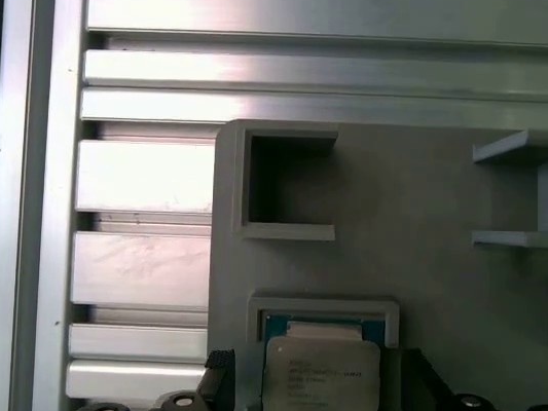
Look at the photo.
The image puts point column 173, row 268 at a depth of 18 centimetres.
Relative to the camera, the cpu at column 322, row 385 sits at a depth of 15 centimetres.
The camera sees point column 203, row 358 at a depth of 18 centimetres.
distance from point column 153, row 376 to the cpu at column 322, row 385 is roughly 7 centimetres
